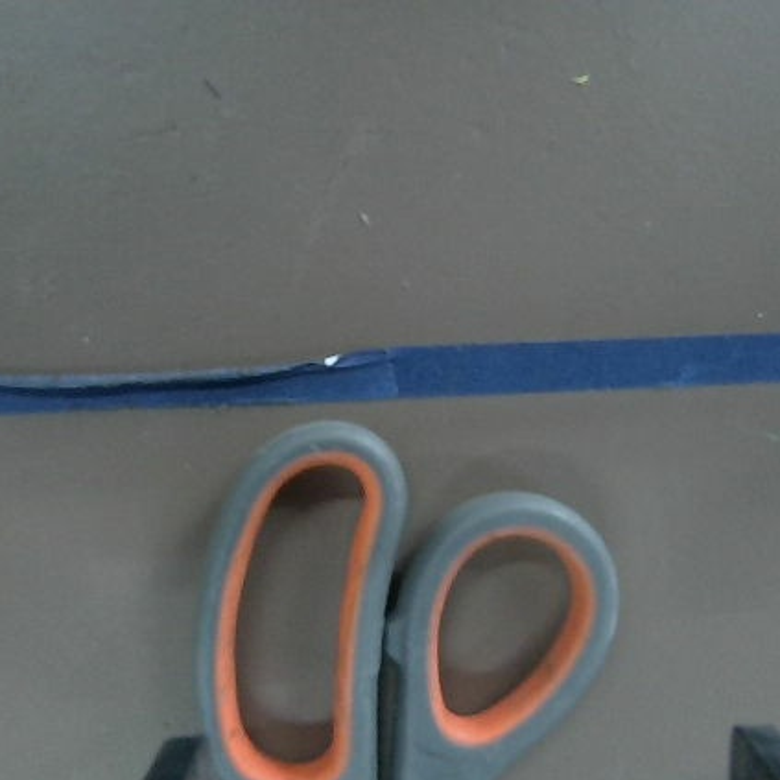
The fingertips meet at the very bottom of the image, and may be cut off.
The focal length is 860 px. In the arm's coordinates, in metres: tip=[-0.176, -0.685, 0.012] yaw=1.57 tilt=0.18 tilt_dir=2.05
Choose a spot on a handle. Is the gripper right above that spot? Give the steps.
Handle: pixel (449, 755)
Going straight down, the gripper lands at: (461, 744)
Offset right in the image ≈ -0.002 m
Offset up in the image ≈ -0.001 m
Image right, in the arm's axes = (cos(yaw), sin(yaw)) = (cos(1.57), sin(1.57)) = (0.001, 1.000)
Image up, in the arm's axes = (-sin(yaw), cos(yaw)) = (-1.000, 0.001)
Move = offset right · image right + offset up · image up = -0.002 · (0.001, 1.000) + (-0.001) · (-1.000, 0.001) = (0.001, -0.002) m
New position = tip + move = (-0.176, -0.685) + (0.001, -0.002) = (-0.175, -0.687) m
Distance to move = √(0.001² + (-0.002)²) = 0.002 m
Lined up (within 0.02 m)? 0.002 < 0.02, so yes
